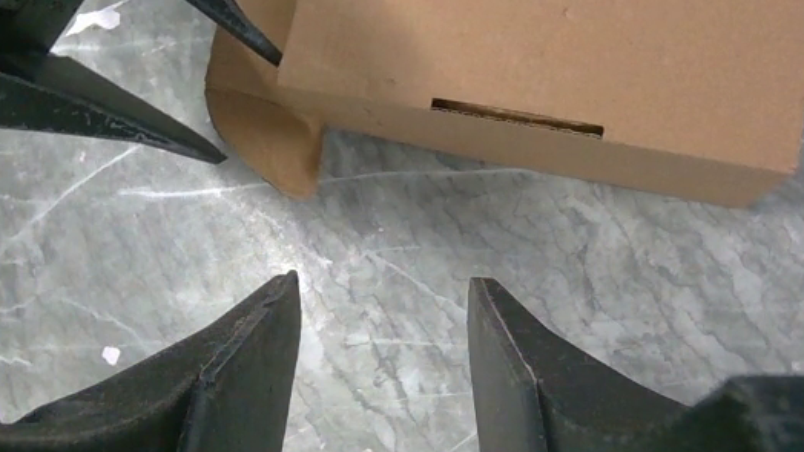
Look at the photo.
The approach-axis offset between the TCP and the box seen at (x=539, y=8) is 12.2 cm.
The off-center distance of the box seen at (x=539, y=8) from the gripper centerline is 5.0 cm to the right.
